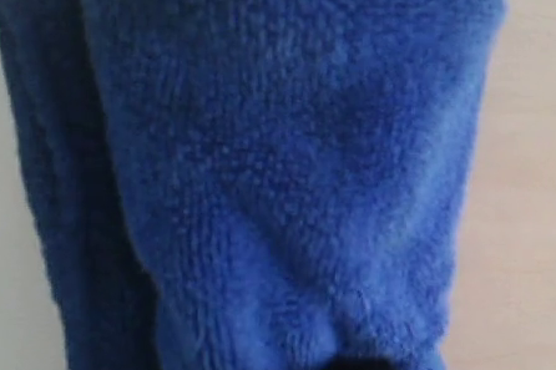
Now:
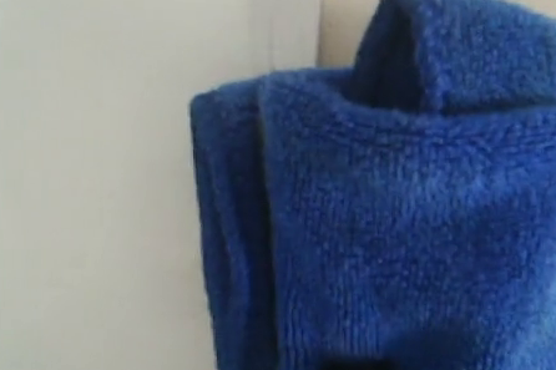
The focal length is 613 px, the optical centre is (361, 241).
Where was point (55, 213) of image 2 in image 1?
out of view
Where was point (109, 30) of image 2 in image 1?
out of view
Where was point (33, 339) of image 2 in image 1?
out of view
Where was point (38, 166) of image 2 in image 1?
out of view
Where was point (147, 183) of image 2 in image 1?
out of view
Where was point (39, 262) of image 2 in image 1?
out of view
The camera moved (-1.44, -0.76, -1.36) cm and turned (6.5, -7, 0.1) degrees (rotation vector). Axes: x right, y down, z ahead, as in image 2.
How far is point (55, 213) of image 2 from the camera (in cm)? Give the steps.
Same point in image 1: out of view, so can't triangulate
Depth ≈ 14.6 cm
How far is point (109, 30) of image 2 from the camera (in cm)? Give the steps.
Same point in image 1: out of view, so can't triangulate
Depth ≈ 13.8 cm
